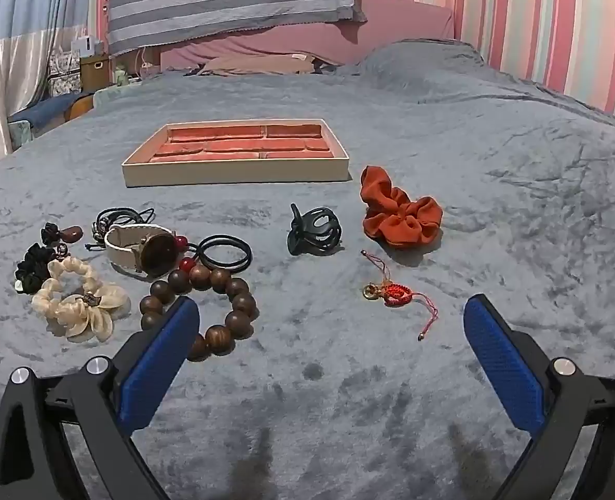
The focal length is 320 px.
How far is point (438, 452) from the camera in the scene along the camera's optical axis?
15.2 centimetres

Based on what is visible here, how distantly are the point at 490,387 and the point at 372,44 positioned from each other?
206.0cm

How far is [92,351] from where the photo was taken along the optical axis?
0.634ft

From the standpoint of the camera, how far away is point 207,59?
5.659 feet

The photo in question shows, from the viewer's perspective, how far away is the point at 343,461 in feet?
0.503

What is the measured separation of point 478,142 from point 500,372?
55.1 cm

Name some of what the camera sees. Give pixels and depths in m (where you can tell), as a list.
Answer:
- wooden bead bracelet (224, 299)
- red charm (393, 294): 0.262 m
- cream scrunchie (79, 302): 0.201 m
- orange scrunchie (398, 211): 0.320 m
- white-strap watch (141, 250): 0.253 m
- red-lined jewelry tray (235, 177): 0.420 m

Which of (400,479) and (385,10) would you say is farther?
(385,10)

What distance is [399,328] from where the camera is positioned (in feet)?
0.783

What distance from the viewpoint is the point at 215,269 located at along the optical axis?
0.271 meters

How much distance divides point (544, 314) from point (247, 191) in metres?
0.369

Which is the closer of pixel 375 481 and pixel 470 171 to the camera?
pixel 375 481

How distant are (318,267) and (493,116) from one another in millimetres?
546

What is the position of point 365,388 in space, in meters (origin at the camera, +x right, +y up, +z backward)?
(0.036, -0.092, -0.196)

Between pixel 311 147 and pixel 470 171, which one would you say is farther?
pixel 311 147

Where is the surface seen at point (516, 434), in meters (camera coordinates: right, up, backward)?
(0.130, -0.127, -0.150)

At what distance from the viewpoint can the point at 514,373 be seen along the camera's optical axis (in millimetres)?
70

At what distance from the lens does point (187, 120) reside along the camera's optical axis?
728mm
